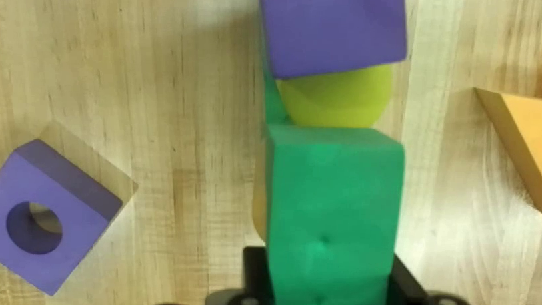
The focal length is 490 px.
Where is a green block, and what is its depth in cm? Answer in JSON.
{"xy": [333, 166], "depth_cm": 14.0}
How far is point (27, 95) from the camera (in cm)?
33.3
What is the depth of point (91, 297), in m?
0.388
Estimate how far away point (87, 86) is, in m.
0.328
